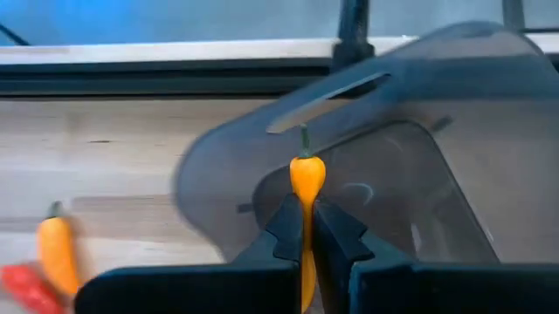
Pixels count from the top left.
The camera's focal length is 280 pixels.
In this picture, how far from the camera is pixel x=391, y=169 in millimetres? No need to be exact. 174 mm
Range to pixel x=542, y=128 in millimetres? No need to be exact. 168 mm
If you stretched a string from pixel x=16, y=180 straight to pixel x=542, y=128, how long would it be in millimetres? No need to be exact. 352 mm
Pixel x=16, y=180 is how far from the camera in millimetres? No need to be exact. 201 mm
Depth to pixel x=355, y=12, please. [millimetres] No need to be exact. 152 mm
From the camera's viewpoint, is pixel x=513, y=215 closer in than pixel x=314, y=100? Reply YES or NO. NO
What's the distance from my viewpoint to pixel x=378, y=87 in millimetres? No need to be exact. 129 mm
